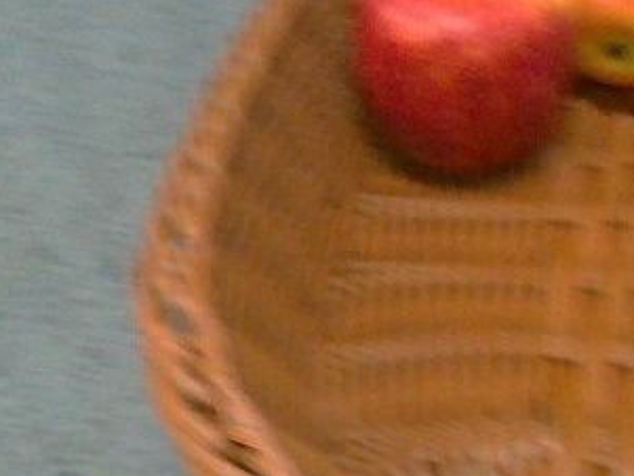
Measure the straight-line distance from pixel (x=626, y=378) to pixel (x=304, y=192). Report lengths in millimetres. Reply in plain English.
Straight-line distance, pixel (x=626, y=378) to pixel (x=304, y=192): 109mm.
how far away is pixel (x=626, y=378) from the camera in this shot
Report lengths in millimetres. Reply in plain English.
The camera's distance to pixel (x=626, y=378) comes out to 232mm.
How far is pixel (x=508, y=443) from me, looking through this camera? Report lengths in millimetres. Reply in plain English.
The photo places pixel (x=508, y=443) at a depth of 218mm.
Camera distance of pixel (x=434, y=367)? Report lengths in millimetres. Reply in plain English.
From where the picture was taken, pixel (x=434, y=367) is about 238mm away.
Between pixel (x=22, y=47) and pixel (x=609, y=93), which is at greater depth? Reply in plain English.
When pixel (x=22, y=47) and pixel (x=609, y=93) are compared by camera distance, the farther is pixel (x=22, y=47).
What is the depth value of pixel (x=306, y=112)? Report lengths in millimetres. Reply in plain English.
Pixel (x=306, y=112) appears at a camera distance of 275mm.
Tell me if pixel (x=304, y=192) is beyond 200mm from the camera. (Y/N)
Y
